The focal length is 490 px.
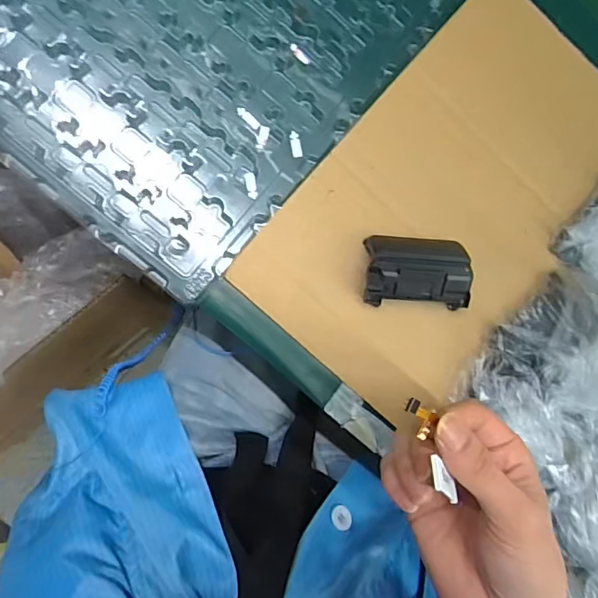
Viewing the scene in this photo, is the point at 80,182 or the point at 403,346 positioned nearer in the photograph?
the point at 80,182

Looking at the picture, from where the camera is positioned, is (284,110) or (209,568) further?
(209,568)

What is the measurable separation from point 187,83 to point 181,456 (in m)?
0.295

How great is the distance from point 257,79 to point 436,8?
0.134m

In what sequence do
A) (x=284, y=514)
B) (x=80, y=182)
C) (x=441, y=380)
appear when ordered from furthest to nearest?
1. (x=284, y=514)
2. (x=441, y=380)
3. (x=80, y=182)

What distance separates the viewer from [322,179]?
13.05 inches

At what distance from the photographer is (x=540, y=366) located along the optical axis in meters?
0.327

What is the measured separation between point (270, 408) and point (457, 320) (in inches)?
8.01

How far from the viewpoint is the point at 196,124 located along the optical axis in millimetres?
321

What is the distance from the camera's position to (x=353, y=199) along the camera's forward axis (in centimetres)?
33.7

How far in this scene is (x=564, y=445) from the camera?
1.041ft

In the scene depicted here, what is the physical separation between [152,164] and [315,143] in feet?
0.354

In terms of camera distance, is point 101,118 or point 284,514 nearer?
point 101,118

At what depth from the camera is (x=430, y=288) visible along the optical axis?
322mm

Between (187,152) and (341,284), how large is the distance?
0.136 meters

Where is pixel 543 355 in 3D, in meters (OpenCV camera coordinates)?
(0.164, 0.038, 0.326)

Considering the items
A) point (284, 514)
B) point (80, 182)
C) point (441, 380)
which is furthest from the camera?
point (284, 514)

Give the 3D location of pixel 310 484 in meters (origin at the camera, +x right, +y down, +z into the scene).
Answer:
(0.011, 0.168, 0.443)

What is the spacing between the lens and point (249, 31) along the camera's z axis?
324 millimetres

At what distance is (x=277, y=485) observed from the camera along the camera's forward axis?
1.401 feet

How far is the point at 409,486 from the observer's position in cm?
25.5

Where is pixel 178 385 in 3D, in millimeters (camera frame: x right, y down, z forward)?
(-111, 79, 447)

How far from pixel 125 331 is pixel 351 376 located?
18.76 inches
